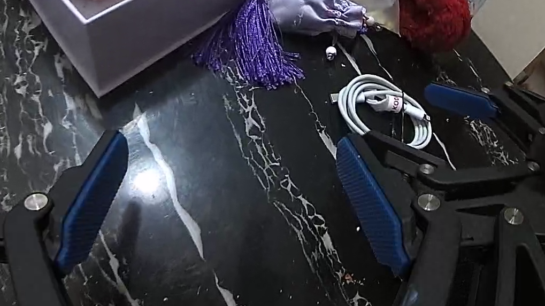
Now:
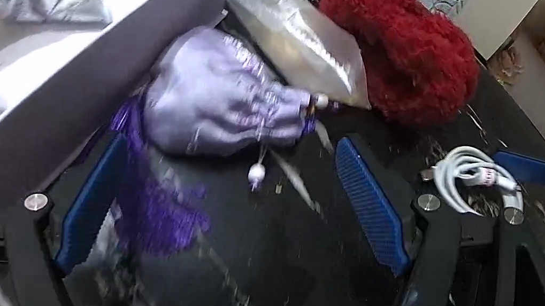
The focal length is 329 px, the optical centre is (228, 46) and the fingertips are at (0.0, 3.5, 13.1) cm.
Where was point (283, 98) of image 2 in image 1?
[351, 4]
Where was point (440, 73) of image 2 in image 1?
[445, 8]
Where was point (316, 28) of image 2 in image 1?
out of view
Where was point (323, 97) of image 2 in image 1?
[372, 18]
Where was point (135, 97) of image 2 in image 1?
out of view
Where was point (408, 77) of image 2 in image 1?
[425, 11]
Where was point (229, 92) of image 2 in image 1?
out of view
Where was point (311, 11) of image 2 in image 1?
out of view
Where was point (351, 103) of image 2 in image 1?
[389, 28]
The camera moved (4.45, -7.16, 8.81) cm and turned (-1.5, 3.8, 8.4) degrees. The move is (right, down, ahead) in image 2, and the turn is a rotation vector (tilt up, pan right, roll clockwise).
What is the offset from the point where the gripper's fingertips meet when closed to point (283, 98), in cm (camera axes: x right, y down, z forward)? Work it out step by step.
In image 1: (351, 4)
Lens distortion: small
Corrected for the turn = (351, 4) rotated by (1.5, -3.8, -8.4) degrees = (319, -19)
Shift in y = -19 - 98 = -117 px
Pixels from centre = -19 - 46 = -65 px
Depth = (focal length * move down - pixels from centre * move ahead) / shift = (329 * (-7.16) - (-65) * 8.81) / (-117) = (-2355.64 - (-572.65)) / (-117) = -1782.99 / (-117) = 15.2 cm
Right of the camera = (x - centre x) * depth / focal length = (283 - 228) * 15.2 / 329 = 2.5 cm
Down from the camera = (y - centre y) * depth / focal length = (98 - 46) * 15.2 / 329 = 2.4 cm
Offset = (right, down, depth) - fingertips = (2.5, 2.4, 15.2) - (0.0, 3.5, 13.1) = (2.5, -1.1, 2.1) cm
Between the fingers? no
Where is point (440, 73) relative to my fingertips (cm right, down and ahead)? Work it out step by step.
In image 1: (445, 8)
Lens distortion: too large to triangulate
Estimated depth ≈ 13.4 cm
Right of the camera ≈ 10.2 cm
Down from the camera ≈ 1.3 cm
Offset = (right, down, depth) - fingertips = (10.2, 1.3, 13.4) - (0.0, 3.5, 13.1) = (10.2, -2.2, 0.3) cm
Between the fingers? no
